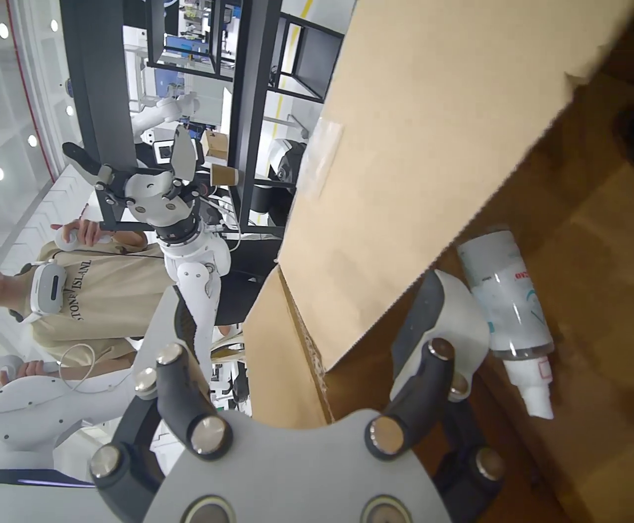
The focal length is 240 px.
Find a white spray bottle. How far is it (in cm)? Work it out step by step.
Position in the image: (510, 306)
Edge pixels: (483, 235), (547, 419)
Size in the image = sqrt((547 - 483)^2 + (419 - 235)^2) = 195 px
True size ≈ 13.7 cm
Depth = focal length * true size / size in the image = 240 * 13.7 / 195 = 16.9 cm
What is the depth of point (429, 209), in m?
0.09
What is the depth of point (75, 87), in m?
0.39
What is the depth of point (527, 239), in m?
0.17
